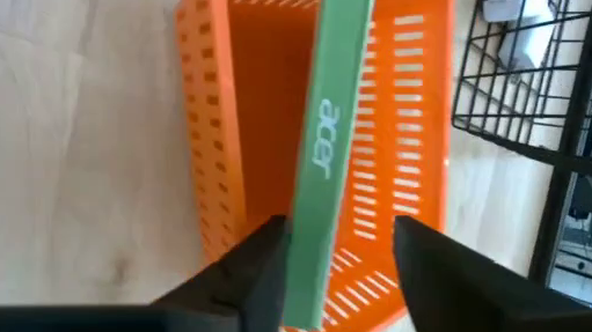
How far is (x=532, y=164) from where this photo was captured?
44.0cm

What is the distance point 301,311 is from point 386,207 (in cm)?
10.4

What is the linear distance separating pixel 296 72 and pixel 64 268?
13.0cm

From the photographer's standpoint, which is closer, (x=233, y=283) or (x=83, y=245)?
(x=233, y=283)

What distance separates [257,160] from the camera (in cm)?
18.2

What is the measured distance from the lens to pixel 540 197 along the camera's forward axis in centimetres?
47.9

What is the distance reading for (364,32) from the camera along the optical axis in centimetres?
9.0

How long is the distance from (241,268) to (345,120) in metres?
0.04

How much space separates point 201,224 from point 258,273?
0.10 metres

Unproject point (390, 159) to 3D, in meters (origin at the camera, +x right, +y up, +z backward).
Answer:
(0.047, 0.003, -0.185)

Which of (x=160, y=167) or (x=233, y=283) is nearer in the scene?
(x=233, y=283)

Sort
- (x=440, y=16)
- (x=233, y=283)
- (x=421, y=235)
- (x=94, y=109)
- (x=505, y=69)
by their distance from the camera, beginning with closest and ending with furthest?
(x=233, y=283)
(x=421, y=235)
(x=94, y=109)
(x=440, y=16)
(x=505, y=69)

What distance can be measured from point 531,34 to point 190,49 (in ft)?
0.93

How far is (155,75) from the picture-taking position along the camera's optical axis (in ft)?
0.48

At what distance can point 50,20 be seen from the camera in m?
0.12

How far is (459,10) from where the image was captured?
27.8 centimetres

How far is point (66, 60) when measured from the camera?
0.13 meters

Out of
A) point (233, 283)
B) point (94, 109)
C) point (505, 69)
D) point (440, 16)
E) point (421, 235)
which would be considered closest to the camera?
point (233, 283)

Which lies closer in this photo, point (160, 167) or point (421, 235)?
point (421, 235)

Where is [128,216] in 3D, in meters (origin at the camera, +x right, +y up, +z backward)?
(-0.067, -0.020, -0.151)

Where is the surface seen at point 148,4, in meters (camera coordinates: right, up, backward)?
(-0.055, 0.061, -0.141)

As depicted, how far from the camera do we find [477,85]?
312mm

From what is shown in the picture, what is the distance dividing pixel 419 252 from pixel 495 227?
369 mm
